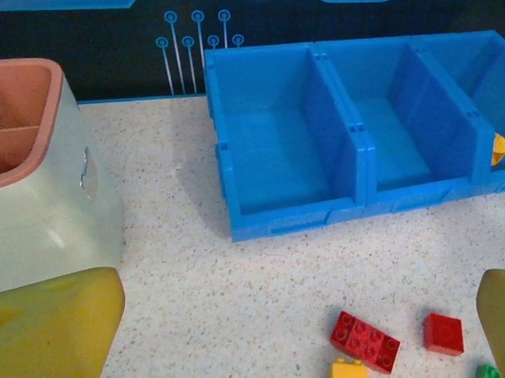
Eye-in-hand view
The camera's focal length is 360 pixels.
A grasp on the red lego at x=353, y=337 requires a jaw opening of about 3 cm.
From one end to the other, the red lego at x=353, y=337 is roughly 6 cm.
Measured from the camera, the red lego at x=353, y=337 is 35 cm away.
